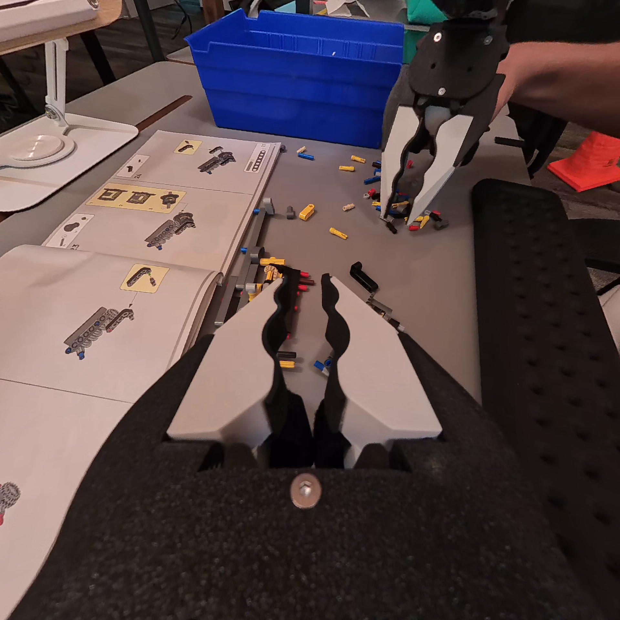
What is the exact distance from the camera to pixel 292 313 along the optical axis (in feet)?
0.739

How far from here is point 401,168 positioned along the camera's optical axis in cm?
26.6

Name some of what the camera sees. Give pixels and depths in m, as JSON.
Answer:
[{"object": "blue bin", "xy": [302, 74], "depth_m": 0.338}, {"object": "open instruction booklet", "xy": [151, 234], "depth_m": 0.273}, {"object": "black perforated mat", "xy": [543, 302], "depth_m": 0.224}]

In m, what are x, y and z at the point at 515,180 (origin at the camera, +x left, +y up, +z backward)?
(-0.289, 0.182, -0.366)

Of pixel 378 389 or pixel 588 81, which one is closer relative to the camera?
pixel 378 389

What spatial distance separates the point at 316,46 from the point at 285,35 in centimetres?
5.7

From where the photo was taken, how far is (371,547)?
43 mm

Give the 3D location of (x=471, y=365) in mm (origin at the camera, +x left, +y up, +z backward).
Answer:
(-131, -45, -210)

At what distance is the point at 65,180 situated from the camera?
323mm

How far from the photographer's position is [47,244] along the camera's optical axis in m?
0.261

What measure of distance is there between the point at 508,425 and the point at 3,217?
51.3 centimetres

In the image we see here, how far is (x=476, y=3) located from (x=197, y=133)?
0.378 meters

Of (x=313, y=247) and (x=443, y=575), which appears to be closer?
(x=443, y=575)

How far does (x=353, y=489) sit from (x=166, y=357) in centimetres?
18.4

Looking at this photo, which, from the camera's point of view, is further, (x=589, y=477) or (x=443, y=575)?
(x=589, y=477)

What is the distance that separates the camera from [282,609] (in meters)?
0.037

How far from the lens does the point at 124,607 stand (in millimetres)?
37

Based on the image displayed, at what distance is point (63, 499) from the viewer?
151mm
